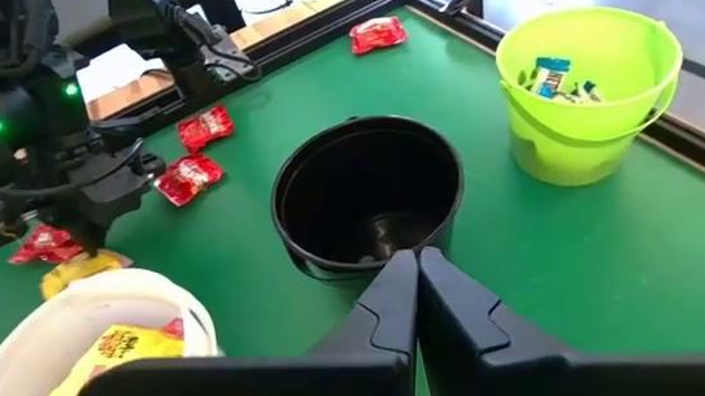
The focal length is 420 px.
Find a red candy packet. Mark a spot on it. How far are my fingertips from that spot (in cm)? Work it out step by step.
Where the fingertips would meet: at (420, 265), depth ≈ 10.9 cm
Red candy packet: at (378, 33), depth ≈ 64.0 cm
Forward = object depth − fingertip depth = 64.0 − 10.9 = 53.1 cm
Right of the fingertips ≈ -1.3 cm
Down from the fingertips ≈ -26.5 cm
Straight-line distance = √(forward² + right² + down²) = √(53.1² + (-1.3)² + (-26.5)²) = 59.4 cm
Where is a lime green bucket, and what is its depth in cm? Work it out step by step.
Location: (618, 44)
Opposite edges: (581, 8), (609, 173)
Apparent size = √((609 − 581)² + (173 − 8)²) = 167 px
Physical size ≈ 16.3 cm
Depth = focal length × physical size ÷ apparent size = 420 × 16.3 ÷ 167 = 41.0 cm
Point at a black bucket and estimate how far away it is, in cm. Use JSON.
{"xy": [369, 182], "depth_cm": 39.8}
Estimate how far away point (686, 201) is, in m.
0.38
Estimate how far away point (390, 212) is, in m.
0.42
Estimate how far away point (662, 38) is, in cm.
36.5
